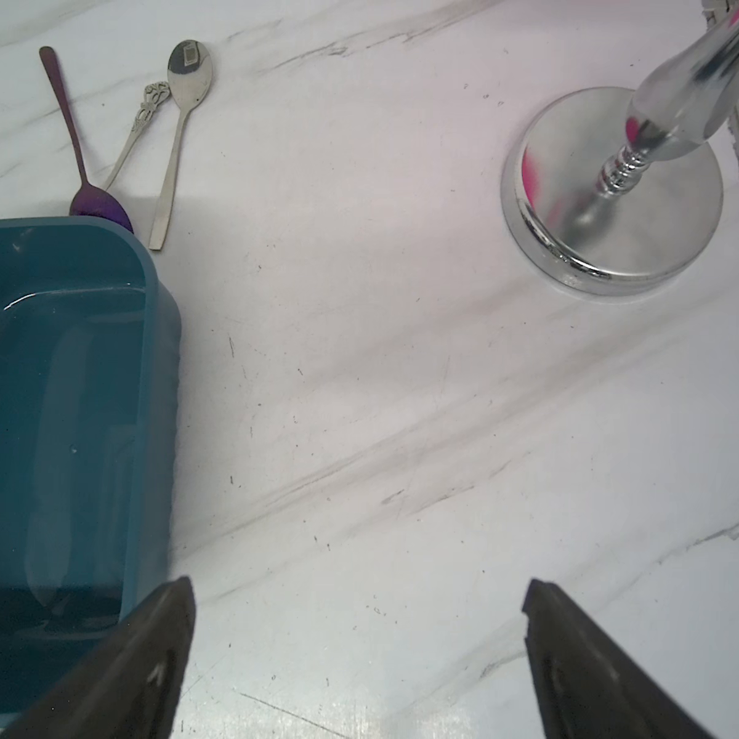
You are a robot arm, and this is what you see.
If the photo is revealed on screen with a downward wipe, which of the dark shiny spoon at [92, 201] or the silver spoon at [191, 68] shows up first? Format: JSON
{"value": "the silver spoon"}
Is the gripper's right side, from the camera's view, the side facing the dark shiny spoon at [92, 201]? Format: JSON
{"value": "no"}
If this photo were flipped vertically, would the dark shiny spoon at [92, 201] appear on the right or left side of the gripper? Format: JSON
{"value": "left"}
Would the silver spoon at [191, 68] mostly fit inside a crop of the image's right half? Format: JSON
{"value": "no"}
